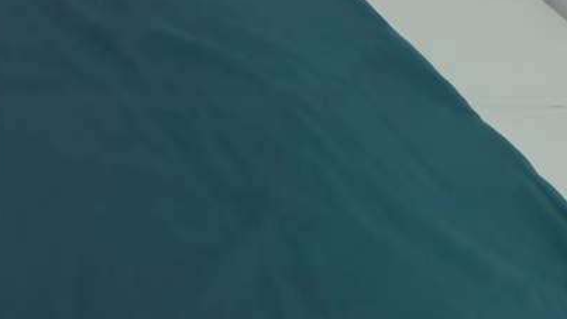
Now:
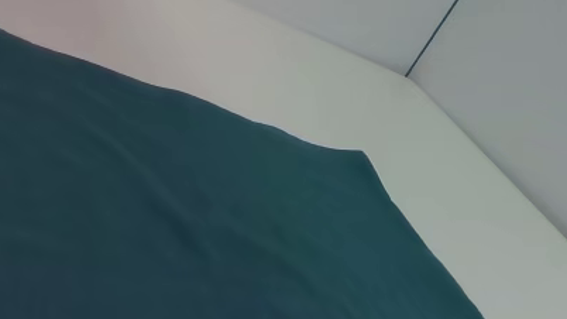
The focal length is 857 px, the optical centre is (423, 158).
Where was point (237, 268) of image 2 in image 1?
[169, 72]
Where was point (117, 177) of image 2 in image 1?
out of view
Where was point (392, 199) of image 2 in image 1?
out of view
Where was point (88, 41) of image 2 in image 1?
out of view
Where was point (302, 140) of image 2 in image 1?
out of view
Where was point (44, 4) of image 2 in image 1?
out of view
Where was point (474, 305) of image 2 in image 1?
[448, 82]
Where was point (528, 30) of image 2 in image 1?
out of view
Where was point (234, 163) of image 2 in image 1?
out of view
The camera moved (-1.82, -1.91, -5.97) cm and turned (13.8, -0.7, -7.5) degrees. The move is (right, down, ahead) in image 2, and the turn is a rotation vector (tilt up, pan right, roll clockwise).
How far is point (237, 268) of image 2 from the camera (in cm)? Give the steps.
In image 1: (169, 72)
Lens distortion: small
With the camera's turn undone = (169, 72) rotated by (-13.8, 0.7, 7.5) degrees = (180, 247)
Shift in x = 180 - 237 = -57 px
Pixels from centre = 180 - 423 = -243 px
Depth = (focal length * move right - pixels from centre * move ahead) / shift = (857 * (-1.82) - (-243) * (-5.97)) / (-57) = (-1559.74 - 1450.71) / (-57) = -3010.45 / (-57) = 52.8 cm
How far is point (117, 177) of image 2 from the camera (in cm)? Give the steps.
In image 1: out of view, so can't triangulate
Depth by eye: about 54.0 cm
